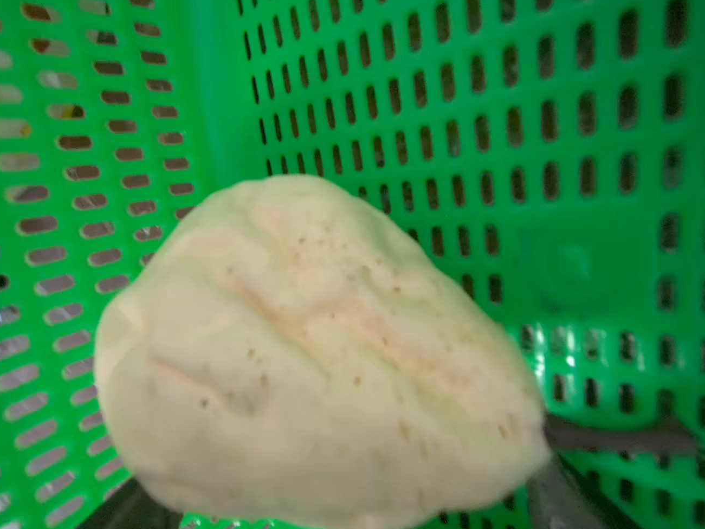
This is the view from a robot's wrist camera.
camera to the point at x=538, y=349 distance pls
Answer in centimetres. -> 8.7 cm
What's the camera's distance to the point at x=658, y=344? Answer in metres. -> 0.075 m
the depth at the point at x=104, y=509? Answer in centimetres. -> 7.2 cm
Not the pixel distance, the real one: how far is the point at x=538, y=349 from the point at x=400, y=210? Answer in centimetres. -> 4.6 cm
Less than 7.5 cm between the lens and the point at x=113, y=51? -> no
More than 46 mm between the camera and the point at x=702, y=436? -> yes
